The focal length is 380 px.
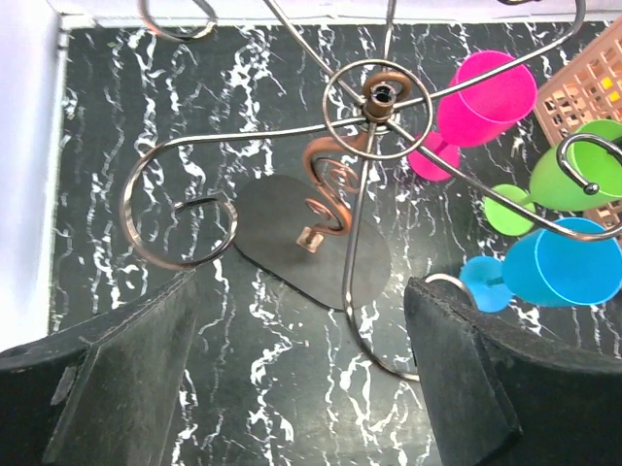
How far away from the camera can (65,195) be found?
49.0 cm

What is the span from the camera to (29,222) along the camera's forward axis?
0.484m

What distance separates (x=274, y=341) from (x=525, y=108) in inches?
14.88

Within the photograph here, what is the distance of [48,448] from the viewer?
67 millimetres

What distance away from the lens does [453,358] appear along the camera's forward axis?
0.099 metres

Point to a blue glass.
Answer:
[573, 262]

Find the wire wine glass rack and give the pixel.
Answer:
(379, 92)

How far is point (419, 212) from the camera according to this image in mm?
519

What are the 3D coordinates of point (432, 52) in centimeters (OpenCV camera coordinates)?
(19.9, -28.2, 58.3)

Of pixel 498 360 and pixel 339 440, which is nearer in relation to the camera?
pixel 498 360

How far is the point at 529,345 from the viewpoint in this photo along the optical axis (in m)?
0.080

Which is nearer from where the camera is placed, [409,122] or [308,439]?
[308,439]

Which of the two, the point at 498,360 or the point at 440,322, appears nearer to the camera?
the point at 498,360

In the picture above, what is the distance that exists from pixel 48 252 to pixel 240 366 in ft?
0.926

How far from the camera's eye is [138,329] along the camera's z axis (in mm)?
97

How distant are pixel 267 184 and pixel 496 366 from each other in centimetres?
44.8

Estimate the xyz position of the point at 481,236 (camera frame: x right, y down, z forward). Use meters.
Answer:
(0.242, 0.001, 0.517)

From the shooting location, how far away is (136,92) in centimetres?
53.2

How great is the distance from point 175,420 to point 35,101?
45.7 centimetres
